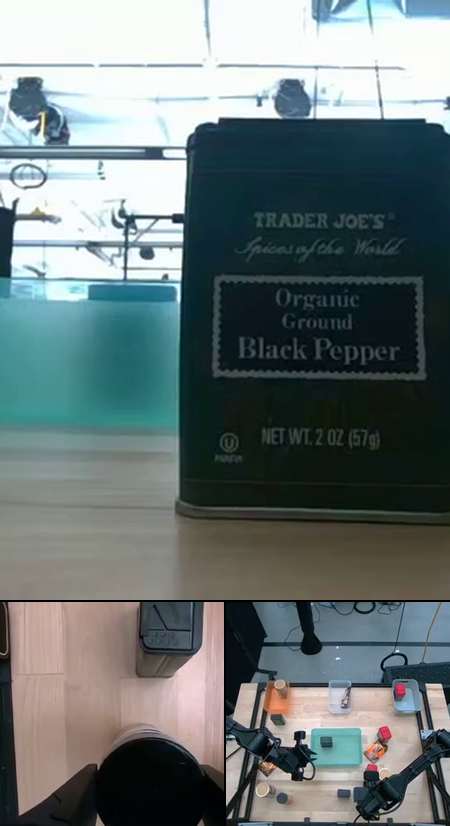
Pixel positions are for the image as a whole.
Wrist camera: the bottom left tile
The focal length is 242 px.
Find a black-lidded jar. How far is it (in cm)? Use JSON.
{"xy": [149, 792], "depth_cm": 9.0}
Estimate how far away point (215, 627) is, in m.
0.193
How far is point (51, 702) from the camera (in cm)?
20.1
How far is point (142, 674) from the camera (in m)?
0.188
